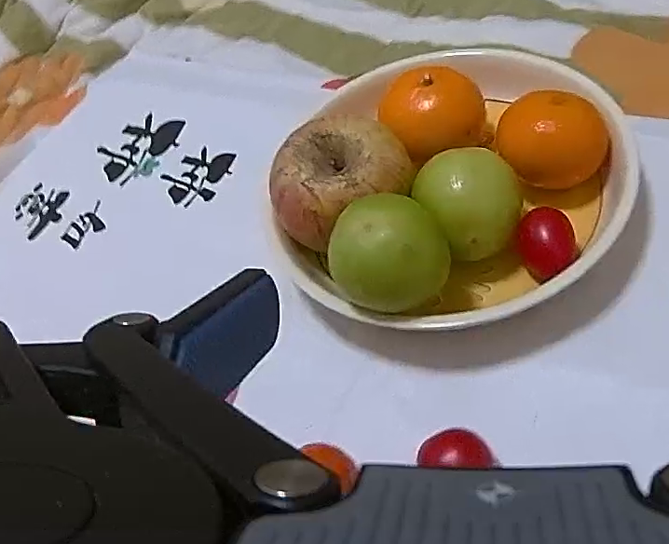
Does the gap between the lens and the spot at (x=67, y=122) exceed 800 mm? no
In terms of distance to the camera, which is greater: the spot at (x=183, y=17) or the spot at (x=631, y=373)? the spot at (x=183, y=17)
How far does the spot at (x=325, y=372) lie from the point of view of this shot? 341 mm
